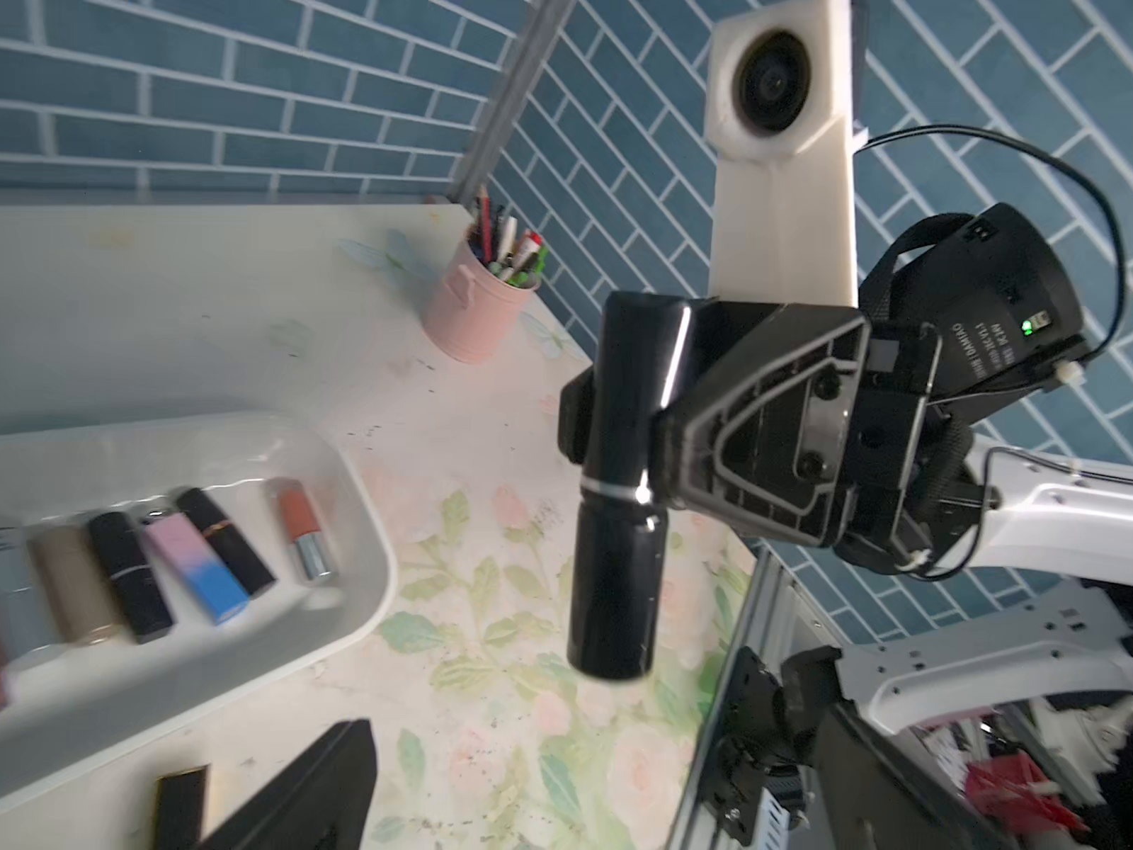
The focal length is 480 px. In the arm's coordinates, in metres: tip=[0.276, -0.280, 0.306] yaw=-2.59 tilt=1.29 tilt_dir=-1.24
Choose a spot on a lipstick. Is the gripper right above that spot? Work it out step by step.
Lipstick: pixel (295, 508)
Where the gripper would land: below the image
Error right in the image ≈ -0.068 m
Error up in the image ≈ 0.189 m
Image right, in the arm's axes = (cos(yaw), sin(yaw)) = (cos(-2.59), sin(-2.59)) = (-0.852, -0.524)
Image up, in the arm's axes = (-sin(yaw), cos(yaw)) = (0.524, -0.852)
Move = error right × image right + error up × image up = -0.068 × (-0.852, -0.524) + 0.189 × (0.524, -0.852) = (0.157, -0.125) m
Goal = tip + move = (0.276, -0.280) + (0.157, -0.125) = (0.433, -0.405) m
Length of the move = √(0.157² + (-0.125)²) = 0.201 m
Lined up (within 0.02 m)? 0.201 ≥ 0.02, so no
